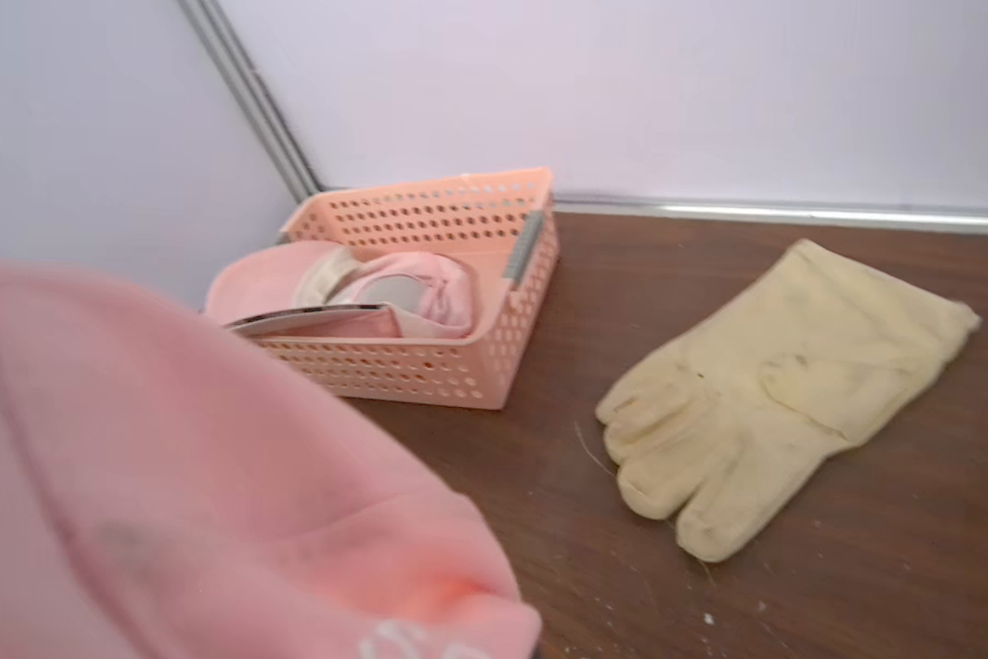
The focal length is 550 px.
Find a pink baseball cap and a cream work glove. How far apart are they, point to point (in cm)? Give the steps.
Pink baseball cap: pixel (301, 288), depth ≈ 51.3 cm
Cream work glove: pixel (777, 386), depth ≈ 35.9 cm
Offset in the image plane ≈ 36.9 cm
Depth offset = 51.3 − 35.9 = 15.4 cm
Straight-line distance = √(offset in the image plane² + depth offset²) = √(36.9² + 15.4²) = 40.0 cm
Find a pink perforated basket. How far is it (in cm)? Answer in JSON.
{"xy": [479, 220], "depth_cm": 55.4}
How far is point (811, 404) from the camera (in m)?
0.344
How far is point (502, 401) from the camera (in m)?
0.438
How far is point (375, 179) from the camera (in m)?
0.769
